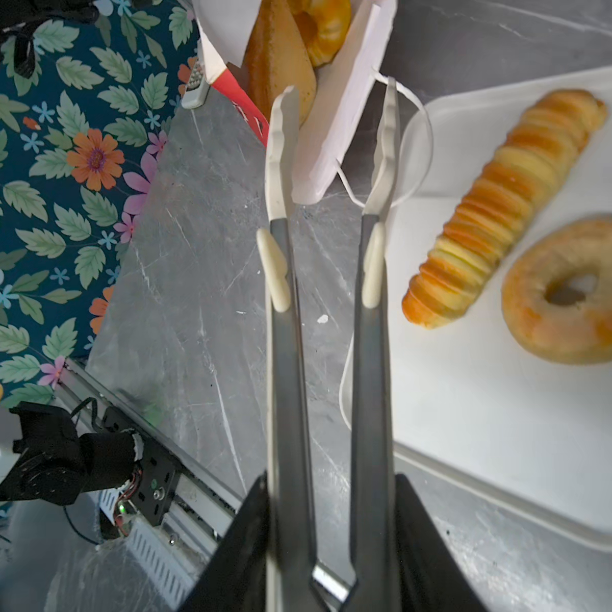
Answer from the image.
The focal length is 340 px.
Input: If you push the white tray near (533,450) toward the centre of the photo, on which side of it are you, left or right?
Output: Right.
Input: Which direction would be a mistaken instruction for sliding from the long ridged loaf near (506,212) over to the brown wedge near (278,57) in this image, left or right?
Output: Right.
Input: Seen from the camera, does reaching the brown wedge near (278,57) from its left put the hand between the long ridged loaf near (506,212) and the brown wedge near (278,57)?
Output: No.
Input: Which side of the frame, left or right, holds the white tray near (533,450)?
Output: Right.
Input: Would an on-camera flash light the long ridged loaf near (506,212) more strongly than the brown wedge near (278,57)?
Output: Yes.
